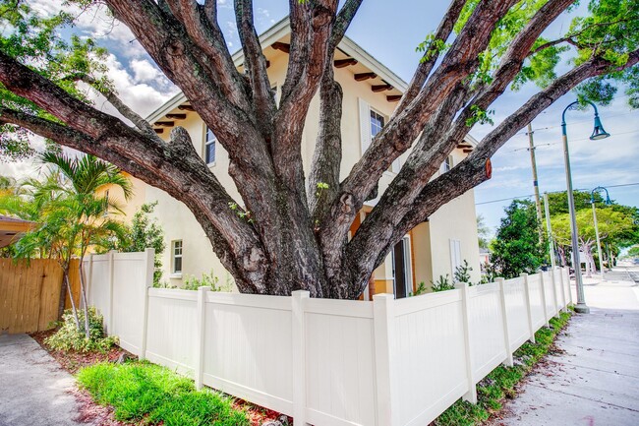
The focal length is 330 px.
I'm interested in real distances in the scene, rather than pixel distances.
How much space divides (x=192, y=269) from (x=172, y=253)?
1474 mm

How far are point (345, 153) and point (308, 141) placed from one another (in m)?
1.03

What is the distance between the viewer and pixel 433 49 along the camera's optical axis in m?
4.54

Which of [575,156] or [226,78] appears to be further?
[575,156]

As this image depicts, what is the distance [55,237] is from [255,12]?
5.98 metres

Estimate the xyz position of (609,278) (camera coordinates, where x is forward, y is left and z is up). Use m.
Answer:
(28.80, -25.03, -5.70)

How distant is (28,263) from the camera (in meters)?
8.00

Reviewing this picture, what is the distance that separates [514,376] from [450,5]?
540 cm

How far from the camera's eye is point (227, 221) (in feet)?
13.1

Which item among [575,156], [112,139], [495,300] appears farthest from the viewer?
[575,156]

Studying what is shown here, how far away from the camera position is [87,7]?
5.70m

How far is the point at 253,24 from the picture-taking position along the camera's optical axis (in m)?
5.11

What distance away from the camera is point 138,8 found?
3.62 metres

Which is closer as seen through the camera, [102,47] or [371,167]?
[371,167]

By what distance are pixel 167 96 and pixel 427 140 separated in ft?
26.5

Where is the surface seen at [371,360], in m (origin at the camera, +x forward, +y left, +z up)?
(2.90, -0.45, -1.28)

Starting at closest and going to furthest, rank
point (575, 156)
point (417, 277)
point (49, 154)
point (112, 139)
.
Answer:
point (112, 139) < point (49, 154) < point (417, 277) < point (575, 156)

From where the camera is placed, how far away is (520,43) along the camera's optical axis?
14.8ft

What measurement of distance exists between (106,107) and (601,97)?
39.3 feet

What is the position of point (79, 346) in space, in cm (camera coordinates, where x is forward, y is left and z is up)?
(659, 476, -265)

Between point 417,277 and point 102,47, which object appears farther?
point 417,277

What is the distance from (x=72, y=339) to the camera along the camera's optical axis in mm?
6820

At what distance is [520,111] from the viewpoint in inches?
201
